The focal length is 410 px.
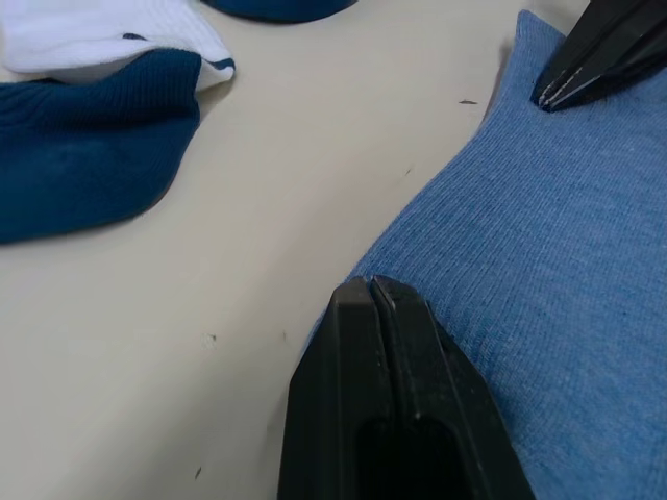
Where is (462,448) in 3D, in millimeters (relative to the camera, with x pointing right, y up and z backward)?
(17, -26, -53)

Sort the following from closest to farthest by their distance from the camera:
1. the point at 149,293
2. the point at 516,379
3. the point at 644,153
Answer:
the point at 516,379
the point at 149,293
the point at 644,153

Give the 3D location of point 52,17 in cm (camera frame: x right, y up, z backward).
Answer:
(-12.0, 10.0, -17.6)

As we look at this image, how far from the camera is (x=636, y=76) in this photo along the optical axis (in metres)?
0.14

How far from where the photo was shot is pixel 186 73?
132mm

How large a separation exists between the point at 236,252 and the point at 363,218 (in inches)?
1.45

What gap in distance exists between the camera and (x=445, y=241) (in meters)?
0.10

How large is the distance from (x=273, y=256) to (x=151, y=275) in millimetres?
33

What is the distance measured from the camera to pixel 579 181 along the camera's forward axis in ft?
0.40

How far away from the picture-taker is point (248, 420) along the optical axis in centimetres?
8.9

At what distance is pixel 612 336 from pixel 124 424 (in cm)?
10.8

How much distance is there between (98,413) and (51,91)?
0.331 ft

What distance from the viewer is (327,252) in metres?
0.11

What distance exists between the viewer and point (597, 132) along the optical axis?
0.14m

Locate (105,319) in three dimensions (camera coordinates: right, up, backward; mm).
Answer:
(-56, -17, -103)

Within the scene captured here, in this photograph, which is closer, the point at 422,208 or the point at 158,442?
the point at 158,442

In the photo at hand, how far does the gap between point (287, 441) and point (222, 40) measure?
17.4 cm

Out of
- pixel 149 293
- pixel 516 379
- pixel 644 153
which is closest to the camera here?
pixel 516 379

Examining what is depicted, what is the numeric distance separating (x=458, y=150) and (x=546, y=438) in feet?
0.30

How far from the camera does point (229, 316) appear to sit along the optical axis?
0.10m

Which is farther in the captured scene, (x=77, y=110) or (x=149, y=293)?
(x=77, y=110)

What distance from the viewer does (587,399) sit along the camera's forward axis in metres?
0.08

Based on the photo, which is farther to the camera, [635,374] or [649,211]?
[649,211]
